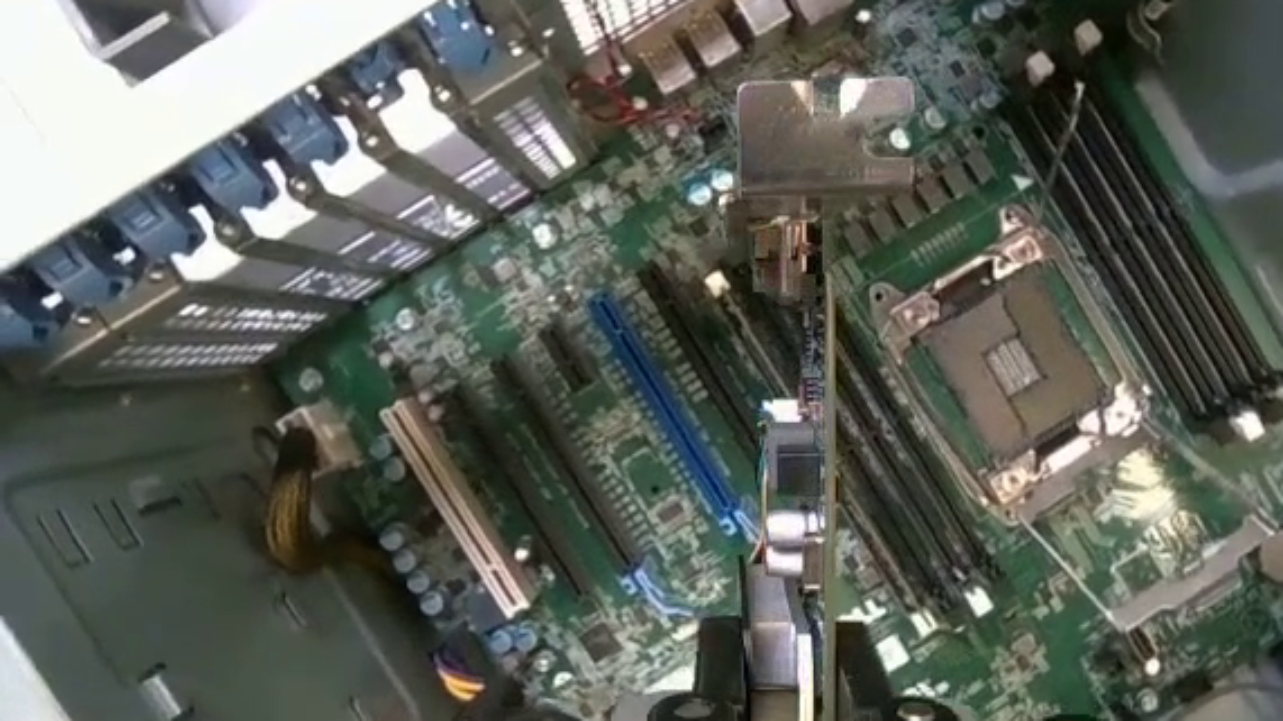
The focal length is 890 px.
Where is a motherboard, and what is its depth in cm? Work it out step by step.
Location: (1106, 499)
Edge pixels: (494, 658), (1196, 200)
Size in the image = √((1196 − 494)² + (658 − 200)²) = 838 px
True size ≈ 30.4 cm
Distance from the camera = focal length × true size / size in the image = 890 × 30.4 / 838 = 32.3 cm
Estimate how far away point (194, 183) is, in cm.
20.2
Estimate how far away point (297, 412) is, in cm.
29.8
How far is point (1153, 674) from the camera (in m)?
0.318
